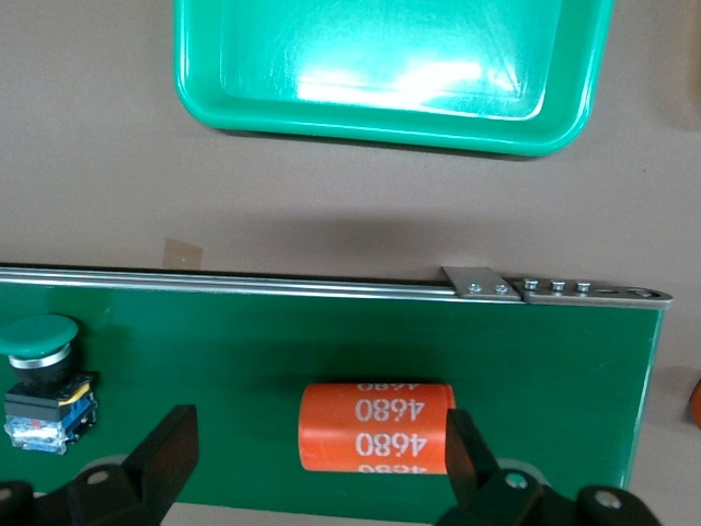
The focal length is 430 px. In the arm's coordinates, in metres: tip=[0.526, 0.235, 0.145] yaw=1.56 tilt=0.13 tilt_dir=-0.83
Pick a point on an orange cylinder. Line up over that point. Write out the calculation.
Orange cylinder: pixel (376, 427)
Spot straight below the gripper: (345, 342)
Offset right in the image ≈ 0.018 m
Offset up in the image ≈ -0.035 m
Image right, in the arm's axes = (cos(yaw), sin(yaw)) = (cos(1.56), sin(1.56)) = (0.011, 1.000)
Image up, in the arm's axes = (-sin(yaw), cos(yaw)) = (-1.000, 0.011)
Move = offset right × image right + offset up × image up = 0.018 × (0.011, 1.000) + (-0.035) × (-1.000, 0.011) = (0.035, 0.018) m
Target = tip + move = (0.526, 0.235) + (0.035, 0.018) = (0.561, 0.253) m
Distance to move = √(0.035² + 0.018²) = 0.039 m
Lined up before the move (within 0.02 m)? 0.039 ≥ 0.02, so no
